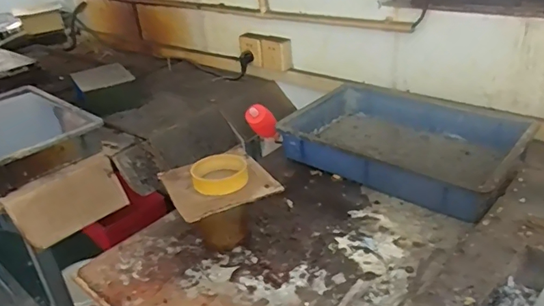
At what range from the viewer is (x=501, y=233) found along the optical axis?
716 millimetres

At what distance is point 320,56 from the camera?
132.8 centimetres

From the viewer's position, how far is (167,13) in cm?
170.7

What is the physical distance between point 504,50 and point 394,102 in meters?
0.251

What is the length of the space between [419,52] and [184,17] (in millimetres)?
849

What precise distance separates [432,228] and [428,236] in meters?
0.022

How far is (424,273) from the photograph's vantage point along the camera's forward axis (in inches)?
27.24

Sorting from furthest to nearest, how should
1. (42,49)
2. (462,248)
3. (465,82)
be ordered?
(42,49) → (465,82) → (462,248)

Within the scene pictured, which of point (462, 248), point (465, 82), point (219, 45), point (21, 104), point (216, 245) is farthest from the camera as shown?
point (219, 45)

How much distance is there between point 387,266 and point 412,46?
58.7 centimetres

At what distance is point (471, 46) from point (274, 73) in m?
0.575

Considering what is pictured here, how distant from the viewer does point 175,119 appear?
119.0 cm

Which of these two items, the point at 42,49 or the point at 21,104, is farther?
the point at 42,49

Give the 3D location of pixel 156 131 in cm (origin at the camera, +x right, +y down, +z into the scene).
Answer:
(-28.8, -5.4, 118.9)

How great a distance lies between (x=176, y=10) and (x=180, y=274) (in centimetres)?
116.5

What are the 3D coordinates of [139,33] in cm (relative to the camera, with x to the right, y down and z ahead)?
(-51.7, -46.6, 185.1)

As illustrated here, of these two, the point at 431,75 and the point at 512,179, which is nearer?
the point at 512,179

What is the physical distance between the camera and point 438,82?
1.107 metres

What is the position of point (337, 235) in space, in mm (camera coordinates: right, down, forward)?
(109, 136, 789)

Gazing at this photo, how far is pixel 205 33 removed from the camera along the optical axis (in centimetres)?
158.8

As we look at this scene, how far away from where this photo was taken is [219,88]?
145.0cm

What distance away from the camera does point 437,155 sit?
38.64 inches

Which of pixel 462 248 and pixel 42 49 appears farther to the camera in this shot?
pixel 42 49
